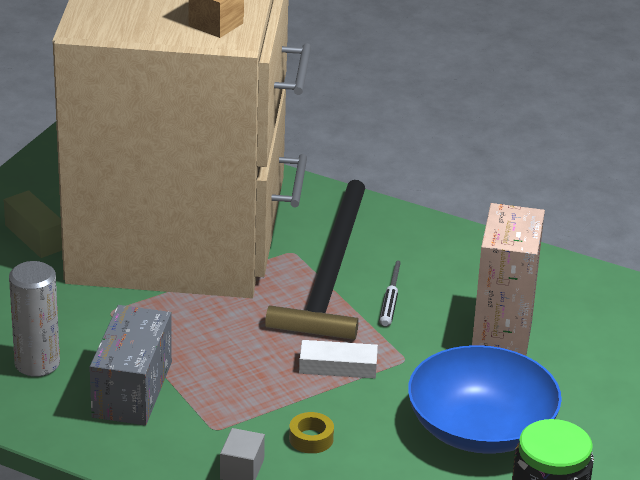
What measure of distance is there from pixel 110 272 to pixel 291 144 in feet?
5.82

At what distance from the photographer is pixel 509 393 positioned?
2372mm

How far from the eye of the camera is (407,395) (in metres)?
2.38

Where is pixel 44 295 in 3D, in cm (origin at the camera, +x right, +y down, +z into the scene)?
(-31.4, 6.3, 232.1)

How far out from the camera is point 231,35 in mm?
2379

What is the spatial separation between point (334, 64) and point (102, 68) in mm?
2222

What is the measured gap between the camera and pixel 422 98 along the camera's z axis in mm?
4445

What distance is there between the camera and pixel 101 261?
2517 millimetres

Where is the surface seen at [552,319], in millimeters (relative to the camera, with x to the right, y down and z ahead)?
(287, 98, 2514)

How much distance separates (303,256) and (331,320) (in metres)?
0.17

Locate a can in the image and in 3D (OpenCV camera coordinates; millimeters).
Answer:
(34, 318), at (-327, 90, 2334)

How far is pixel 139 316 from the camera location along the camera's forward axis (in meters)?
2.36

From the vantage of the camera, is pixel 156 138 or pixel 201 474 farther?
pixel 156 138

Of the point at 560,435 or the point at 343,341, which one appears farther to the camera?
the point at 343,341

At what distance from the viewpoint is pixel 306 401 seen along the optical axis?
2365 mm

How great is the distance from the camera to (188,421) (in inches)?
91.67

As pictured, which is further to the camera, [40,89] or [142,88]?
[40,89]

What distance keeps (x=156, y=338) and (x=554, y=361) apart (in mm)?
483
